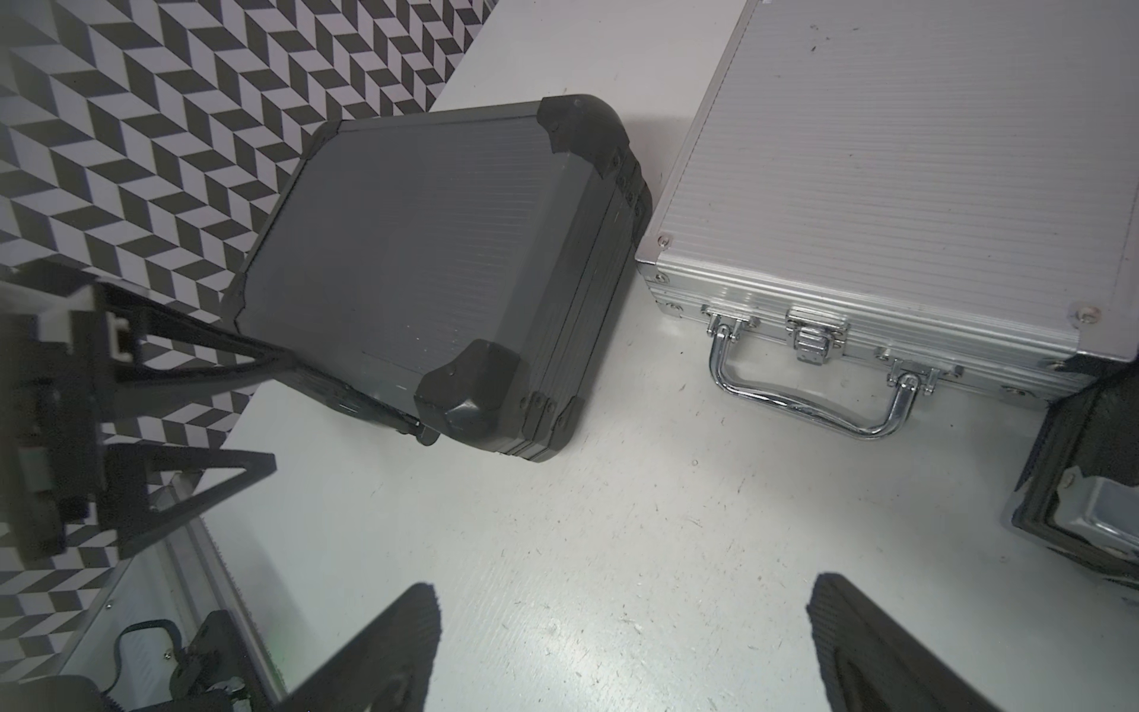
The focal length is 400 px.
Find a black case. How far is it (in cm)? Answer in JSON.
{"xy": [441, 256], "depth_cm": 24.2}
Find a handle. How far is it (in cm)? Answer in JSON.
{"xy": [907, 381], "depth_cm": 20.0}
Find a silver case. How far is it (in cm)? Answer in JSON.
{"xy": [903, 181], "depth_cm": 18.4}
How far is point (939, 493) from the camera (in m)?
0.19
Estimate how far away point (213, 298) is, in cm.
43.0
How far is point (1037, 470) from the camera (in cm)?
15.3
